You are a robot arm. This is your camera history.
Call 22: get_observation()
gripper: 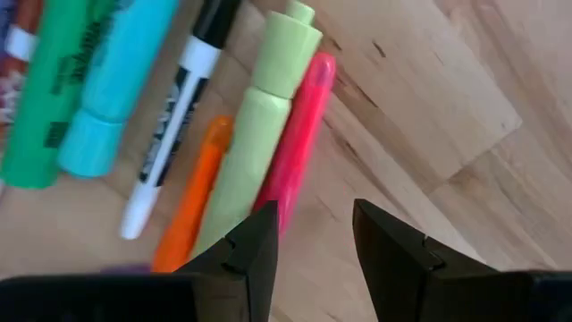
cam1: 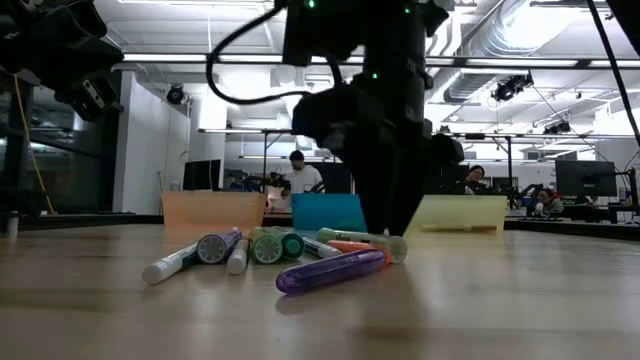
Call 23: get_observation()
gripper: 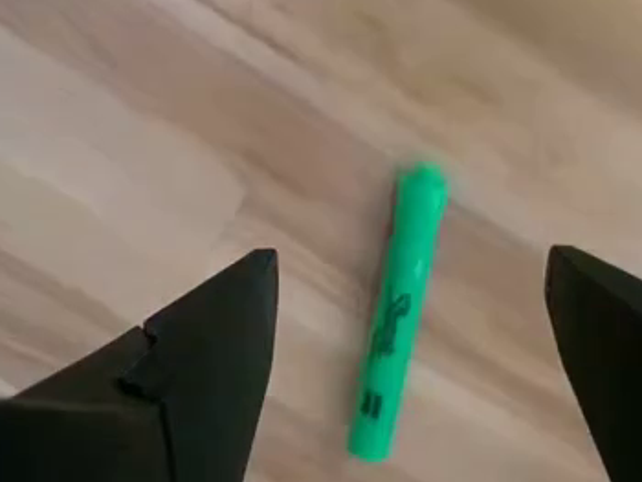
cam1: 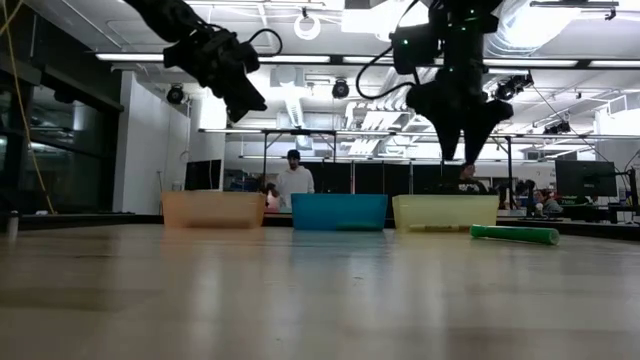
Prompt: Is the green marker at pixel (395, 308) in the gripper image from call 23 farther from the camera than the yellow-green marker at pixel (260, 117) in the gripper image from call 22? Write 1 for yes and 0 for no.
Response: 1

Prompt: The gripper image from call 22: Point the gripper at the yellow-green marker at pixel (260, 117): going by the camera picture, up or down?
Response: Up

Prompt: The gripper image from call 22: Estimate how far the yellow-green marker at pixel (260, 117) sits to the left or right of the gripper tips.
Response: Left 2.1 cm

